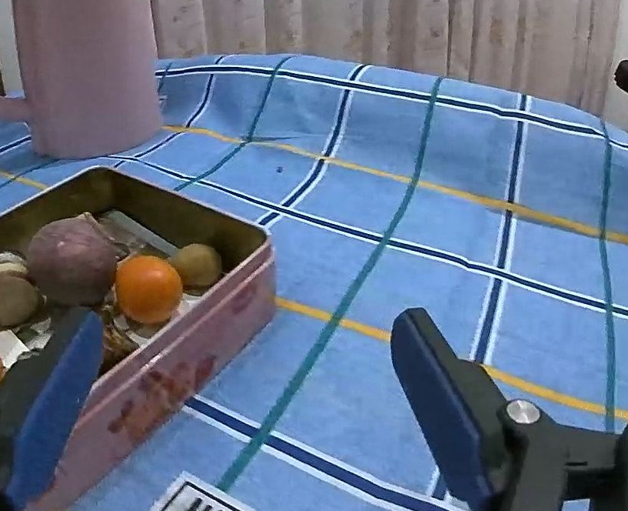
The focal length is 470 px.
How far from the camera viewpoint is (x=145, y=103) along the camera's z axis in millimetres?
414

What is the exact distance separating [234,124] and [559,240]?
11.94 inches

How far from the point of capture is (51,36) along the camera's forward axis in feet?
1.079

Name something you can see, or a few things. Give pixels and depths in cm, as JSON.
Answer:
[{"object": "tin", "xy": [163, 382], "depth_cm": 18.2}]

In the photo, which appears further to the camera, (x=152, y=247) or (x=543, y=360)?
(x=152, y=247)

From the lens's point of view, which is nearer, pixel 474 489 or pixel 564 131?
pixel 474 489

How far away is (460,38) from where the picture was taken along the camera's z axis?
4.441 ft

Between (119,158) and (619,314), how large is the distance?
41.1cm

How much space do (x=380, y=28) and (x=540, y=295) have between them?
1.180 metres

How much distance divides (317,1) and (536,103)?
0.967 metres

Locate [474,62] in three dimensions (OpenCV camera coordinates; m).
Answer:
(0.582, -0.646, 1.487)

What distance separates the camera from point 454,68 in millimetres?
1428

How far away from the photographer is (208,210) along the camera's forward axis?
24.8 cm

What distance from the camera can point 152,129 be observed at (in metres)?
0.433

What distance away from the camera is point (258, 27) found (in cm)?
101.9

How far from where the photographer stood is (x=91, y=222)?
0.232 meters

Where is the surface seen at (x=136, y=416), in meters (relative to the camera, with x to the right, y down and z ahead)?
(-0.069, 0.067, 0.174)

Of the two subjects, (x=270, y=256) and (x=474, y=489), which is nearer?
(x=474, y=489)
